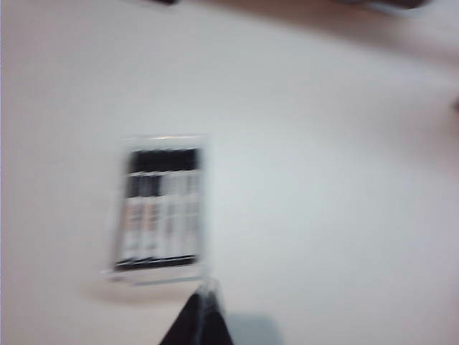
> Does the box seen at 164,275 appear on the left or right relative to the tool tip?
Left.
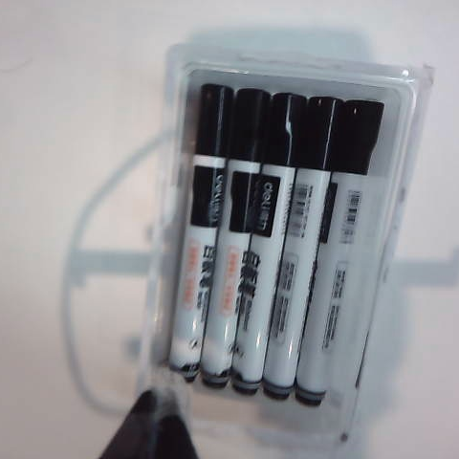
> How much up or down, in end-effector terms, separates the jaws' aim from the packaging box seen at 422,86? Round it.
0.03 m up.
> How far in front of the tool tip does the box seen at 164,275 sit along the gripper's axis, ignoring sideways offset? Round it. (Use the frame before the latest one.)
0.18 m.
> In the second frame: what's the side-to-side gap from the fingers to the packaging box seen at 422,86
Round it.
0.11 m right.
